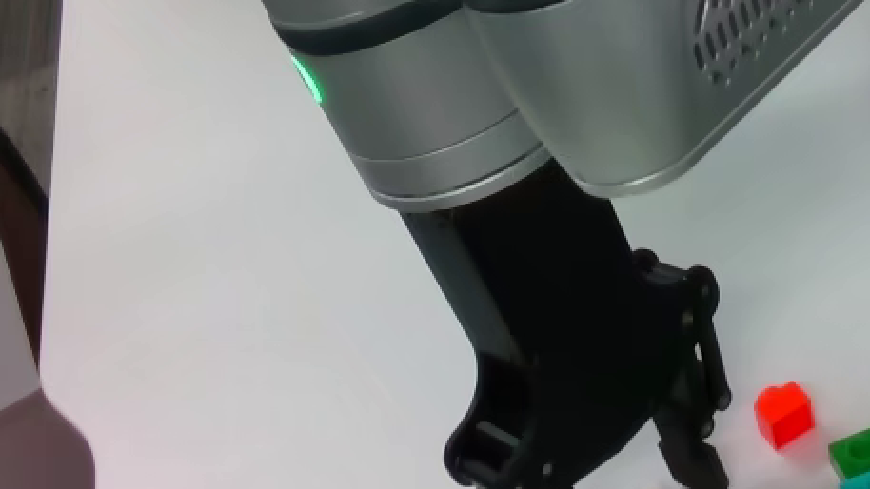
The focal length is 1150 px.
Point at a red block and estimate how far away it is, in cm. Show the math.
Location: (785, 408)
Edges: (768, 388), (798, 437)
Span in the image = sqrt((798 - 768)^2 + (437 - 388)^2) = 57 px
Physical span: about 1.8 cm
Distance from the camera = focal length * physical span / span in the image = 1150 * 1.8 / 57 = 36.3 cm
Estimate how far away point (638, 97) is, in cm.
19.1
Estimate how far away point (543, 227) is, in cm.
26.4
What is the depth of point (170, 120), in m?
0.585
